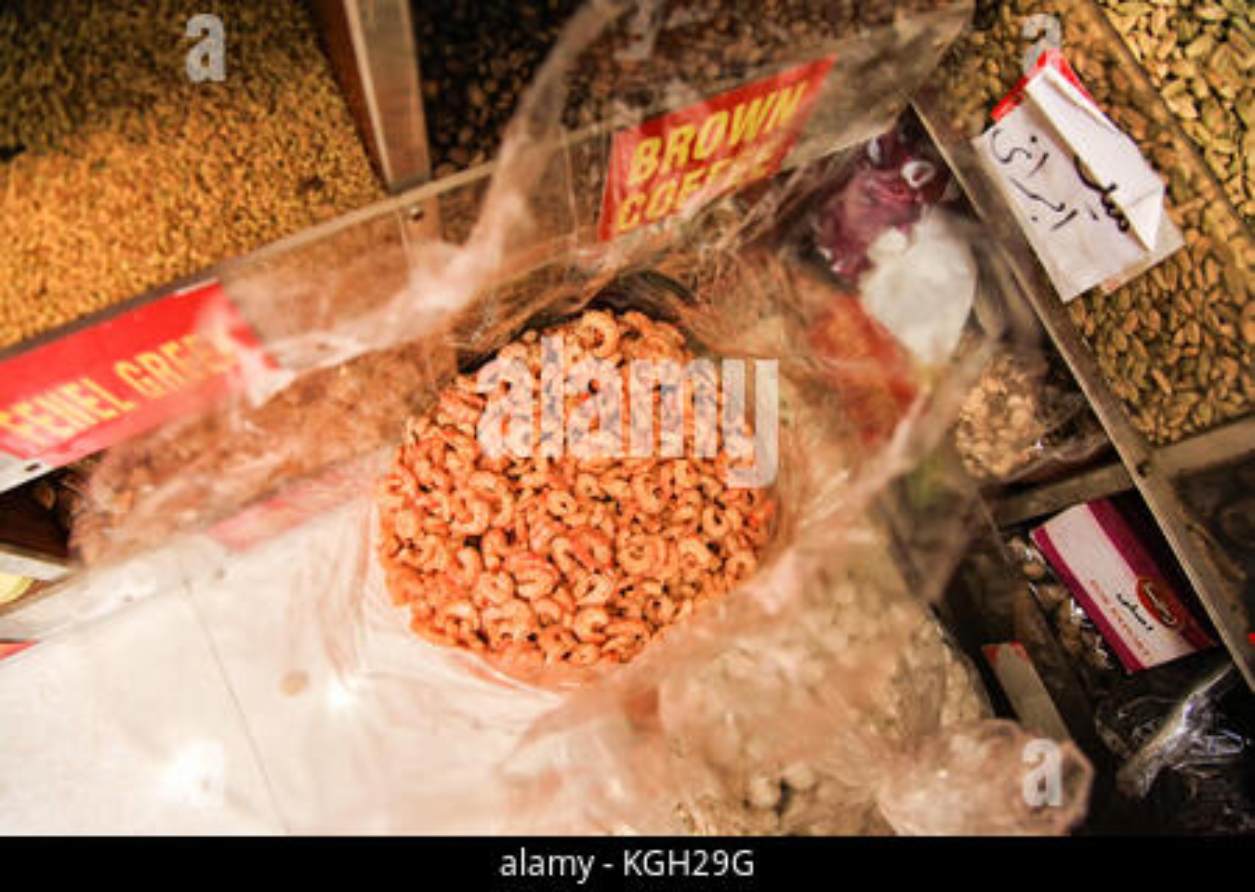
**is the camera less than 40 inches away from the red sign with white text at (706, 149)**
Yep

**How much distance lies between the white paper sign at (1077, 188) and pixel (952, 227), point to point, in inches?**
Somewhere around 4.1 inches.

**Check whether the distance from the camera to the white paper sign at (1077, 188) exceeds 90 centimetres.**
Nope

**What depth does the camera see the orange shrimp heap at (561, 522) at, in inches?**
I'd estimate 29.2 inches.

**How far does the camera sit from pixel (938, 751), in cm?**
Depth: 71.6 centimetres.

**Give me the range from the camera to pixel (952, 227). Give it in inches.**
The depth is 30.1 inches.

